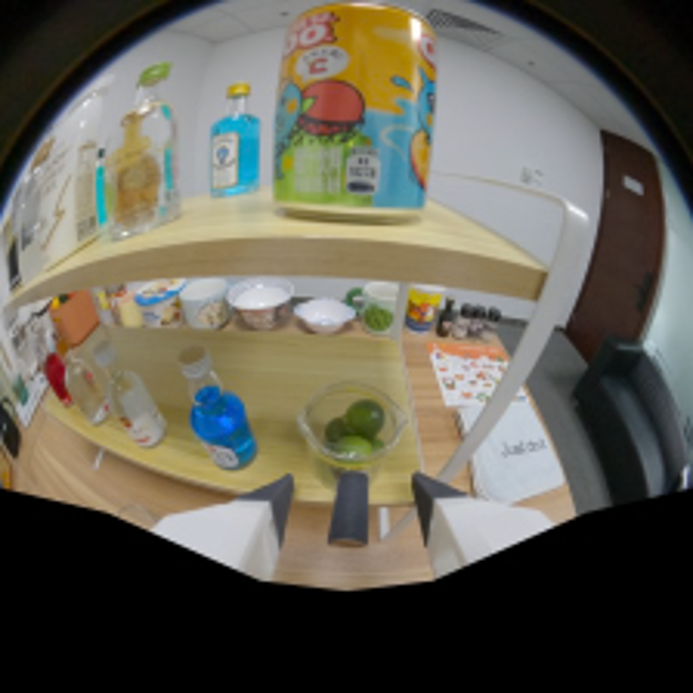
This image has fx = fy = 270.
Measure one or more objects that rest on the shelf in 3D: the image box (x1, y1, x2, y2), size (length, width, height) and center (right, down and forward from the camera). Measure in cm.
blue liquid bottle: [179, 346, 257, 470]; [3.7, 2.4, 9.8]; [-7.9, 4.9, 15.2] cm

